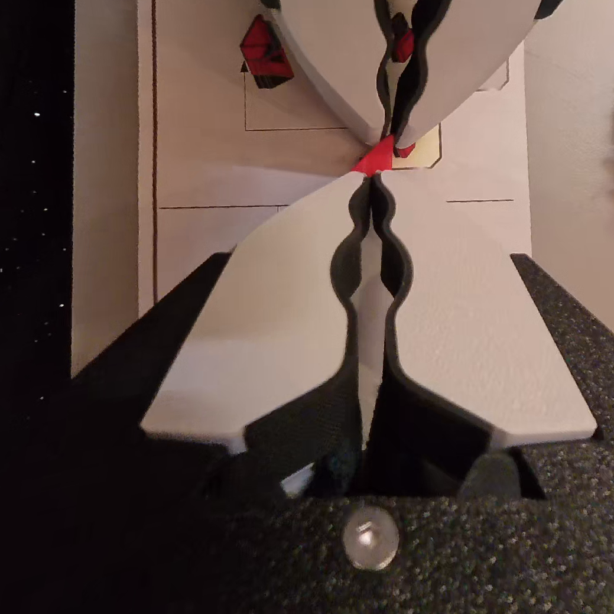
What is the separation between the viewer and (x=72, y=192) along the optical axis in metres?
0.177

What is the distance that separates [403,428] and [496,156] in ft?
0.324

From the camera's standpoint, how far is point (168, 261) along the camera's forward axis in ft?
0.537

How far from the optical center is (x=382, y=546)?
0.191 feet

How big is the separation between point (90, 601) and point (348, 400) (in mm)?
36

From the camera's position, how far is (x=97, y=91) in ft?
0.527

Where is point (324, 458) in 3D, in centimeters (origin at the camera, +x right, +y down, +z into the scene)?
(0.7, 4.5, 16.0)

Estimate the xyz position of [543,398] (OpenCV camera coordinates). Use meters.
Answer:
(0.034, 0.013, 0.068)

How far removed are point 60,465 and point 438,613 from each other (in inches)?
1.89

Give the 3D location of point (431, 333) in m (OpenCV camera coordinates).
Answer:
(0.021, 0.004, 0.079)

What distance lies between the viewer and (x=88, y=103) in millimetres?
162

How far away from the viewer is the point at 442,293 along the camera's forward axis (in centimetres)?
8.5

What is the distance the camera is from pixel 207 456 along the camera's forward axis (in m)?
0.069

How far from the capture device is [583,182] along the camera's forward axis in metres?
0.134

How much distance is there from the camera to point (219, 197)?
15.7cm
